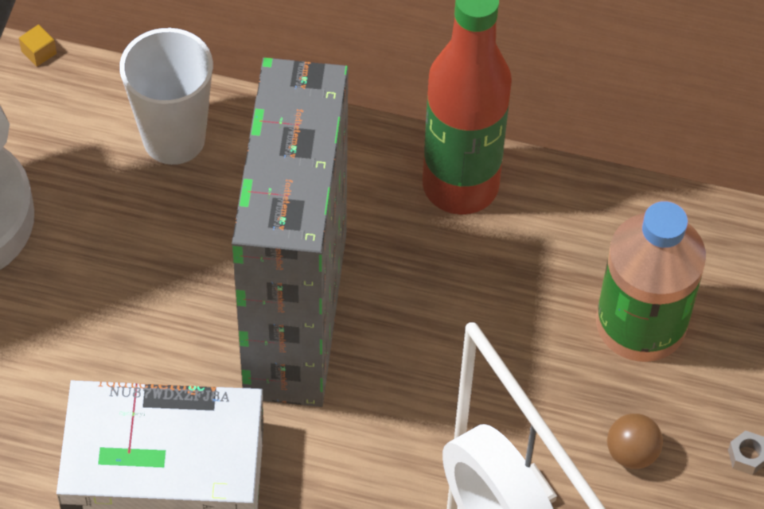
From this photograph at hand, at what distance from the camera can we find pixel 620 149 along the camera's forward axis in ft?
7.006

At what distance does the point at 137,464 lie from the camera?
1.572 m

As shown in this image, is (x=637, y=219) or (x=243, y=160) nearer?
(x=637, y=219)

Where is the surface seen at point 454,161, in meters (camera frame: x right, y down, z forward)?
(0.053, -0.069, 1.684)

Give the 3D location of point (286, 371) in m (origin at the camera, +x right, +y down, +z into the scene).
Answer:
(-0.068, 0.083, 1.614)

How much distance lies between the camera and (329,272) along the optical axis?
1.568 meters

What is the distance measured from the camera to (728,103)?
2034 mm

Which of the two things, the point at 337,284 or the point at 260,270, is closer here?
the point at 260,270

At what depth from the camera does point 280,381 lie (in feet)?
5.342

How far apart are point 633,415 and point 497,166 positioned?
22.4cm

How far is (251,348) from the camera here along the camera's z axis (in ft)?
5.220

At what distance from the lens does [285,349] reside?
1.587m

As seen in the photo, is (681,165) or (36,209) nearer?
(36,209)

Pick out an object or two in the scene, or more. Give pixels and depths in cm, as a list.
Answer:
- nut (743,461): 162.6 cm
- box (161,447): 157.9 cm

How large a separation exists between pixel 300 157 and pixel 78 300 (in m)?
0.277

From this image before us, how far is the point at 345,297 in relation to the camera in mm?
1706

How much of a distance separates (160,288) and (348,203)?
161 millimetres

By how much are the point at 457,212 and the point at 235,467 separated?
0.295m
